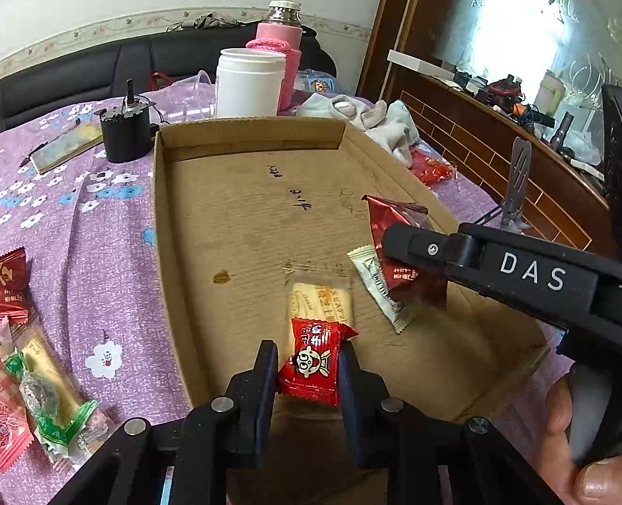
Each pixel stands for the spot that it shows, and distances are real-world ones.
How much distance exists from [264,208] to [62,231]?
17.2cm

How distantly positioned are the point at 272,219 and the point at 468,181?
267 millimetres

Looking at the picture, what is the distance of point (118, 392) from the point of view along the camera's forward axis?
0.110 meters

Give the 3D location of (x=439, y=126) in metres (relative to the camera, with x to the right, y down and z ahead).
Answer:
(0.479, -0.480, 0.941)

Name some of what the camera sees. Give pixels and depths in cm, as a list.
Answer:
- table (110,249): 17.0 cm
- small black pot (125,134): 24.1 cm
- pink bottle (280,41): 33.3 cm
- white jar (250,84): 28.9 cm
- white sachet (375,287): 17.3 cm
- shallow cardboard box (233,212): 21.5 cm

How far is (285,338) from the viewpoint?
14.7 centimetres

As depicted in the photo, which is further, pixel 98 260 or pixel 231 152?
pixel 231 152

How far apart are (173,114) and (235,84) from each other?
0.116 meters

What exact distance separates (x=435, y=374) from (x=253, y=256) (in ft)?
0.453

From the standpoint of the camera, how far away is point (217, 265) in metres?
0.178

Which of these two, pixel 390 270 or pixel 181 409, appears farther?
pixel 390 270

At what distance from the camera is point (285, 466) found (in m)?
0.105

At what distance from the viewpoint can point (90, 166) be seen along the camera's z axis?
24.5cm

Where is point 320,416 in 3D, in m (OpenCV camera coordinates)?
(0.005, 0.079, 0.125)

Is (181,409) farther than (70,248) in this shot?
No

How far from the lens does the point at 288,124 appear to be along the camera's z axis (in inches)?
11.08

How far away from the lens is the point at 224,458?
6.0 centimetres

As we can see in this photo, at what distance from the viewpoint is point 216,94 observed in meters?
0.309
